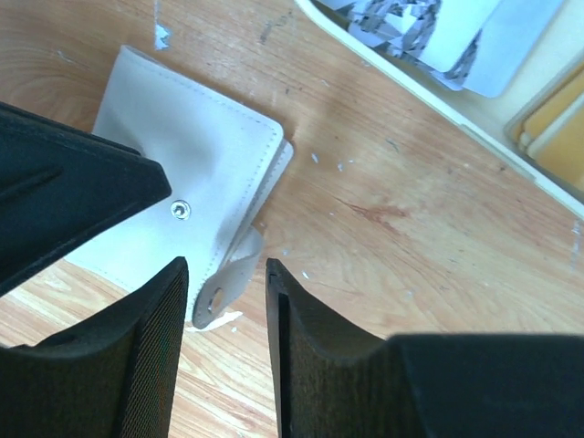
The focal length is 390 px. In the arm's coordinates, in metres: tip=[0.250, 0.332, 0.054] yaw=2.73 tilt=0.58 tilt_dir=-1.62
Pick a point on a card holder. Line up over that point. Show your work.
Card holder: at (221, 150)
Spot straight below the gripper: (242, 243)
Offset right in the picture ≈ -0.007 m
Offset up in the picture ≈ 0.042 m
Picture right, in the arm's axes = (cos(yaw), sin(yaw)) = (cos(2.73), sin(2.73)) = (-0.916, 0.400)
Picture up, in the arm's axes = (-sin(yaw), cos(yaw)) = (-0.400, -0.916)
Move = offset right * picture right + offset up * picture up = -0.007 * (-0.916, 0.400) + 0.042 * (-0.400, -0.916) = (-0.010, -0.041) m
Target = tip + move = (0.250, 0.332) + (-0.010, -0.041) = (0.240, 0.291) m
Distance to move = sqrt((-0.010)^2 + (-0.041)^2) = 0.042 m
Lined up already (within 0.02 m)? 0.042 >= 0.02, so no
